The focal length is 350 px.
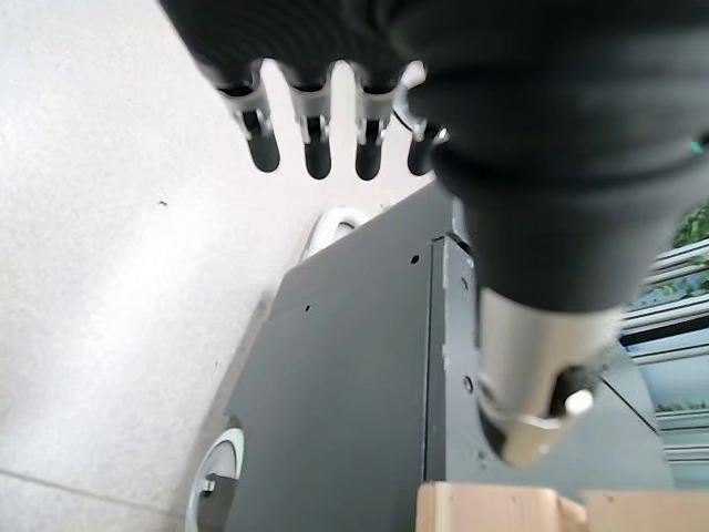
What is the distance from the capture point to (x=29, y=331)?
0.417 metres

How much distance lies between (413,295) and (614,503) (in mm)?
205

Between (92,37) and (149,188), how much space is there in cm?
30.0

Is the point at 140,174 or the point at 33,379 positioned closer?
the point at 33,379

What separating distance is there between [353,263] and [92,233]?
1.256 feet

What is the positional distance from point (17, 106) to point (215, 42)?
0.650 metres

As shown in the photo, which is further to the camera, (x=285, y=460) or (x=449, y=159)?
(x=285, y=460)

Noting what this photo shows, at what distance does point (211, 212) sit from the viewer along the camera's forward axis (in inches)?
25.39

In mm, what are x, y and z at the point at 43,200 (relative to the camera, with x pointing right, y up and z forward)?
(-432, 115, 473)

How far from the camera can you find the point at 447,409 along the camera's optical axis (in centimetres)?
22.9

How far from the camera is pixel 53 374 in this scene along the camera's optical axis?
1.372ft

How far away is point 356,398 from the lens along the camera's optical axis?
0.296 m

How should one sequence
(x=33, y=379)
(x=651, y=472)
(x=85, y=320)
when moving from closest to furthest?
1. (x=33, y=379)
2. (x=85, y=320)
3. (x=651, y=472)

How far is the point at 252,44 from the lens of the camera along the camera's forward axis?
0.076 metres

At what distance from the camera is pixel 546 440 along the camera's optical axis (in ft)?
0.272

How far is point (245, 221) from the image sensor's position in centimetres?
69.0

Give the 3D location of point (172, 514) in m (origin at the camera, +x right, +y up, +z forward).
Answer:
(-0.242, -0.297, 0.447)

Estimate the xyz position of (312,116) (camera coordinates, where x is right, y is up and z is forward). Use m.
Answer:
(-0.020, 0.071, 0.146)

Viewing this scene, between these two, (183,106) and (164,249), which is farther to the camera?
(183,106)

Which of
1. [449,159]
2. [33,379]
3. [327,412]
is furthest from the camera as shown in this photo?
[33,379]

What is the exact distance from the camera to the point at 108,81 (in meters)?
0.598

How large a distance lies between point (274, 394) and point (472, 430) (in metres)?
0.247

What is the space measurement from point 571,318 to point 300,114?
0.428ft
